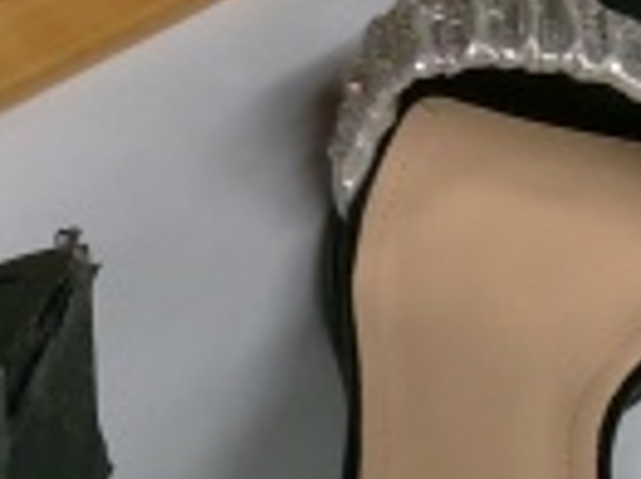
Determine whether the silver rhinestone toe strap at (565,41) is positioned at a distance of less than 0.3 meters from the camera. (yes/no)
Yes

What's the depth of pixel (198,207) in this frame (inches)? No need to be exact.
9 inches

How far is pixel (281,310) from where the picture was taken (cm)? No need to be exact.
22 centimeters

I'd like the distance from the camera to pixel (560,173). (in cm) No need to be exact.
23 centimeters

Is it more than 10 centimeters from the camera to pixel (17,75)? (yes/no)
Yes

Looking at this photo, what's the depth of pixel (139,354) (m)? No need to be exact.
0.21 meters

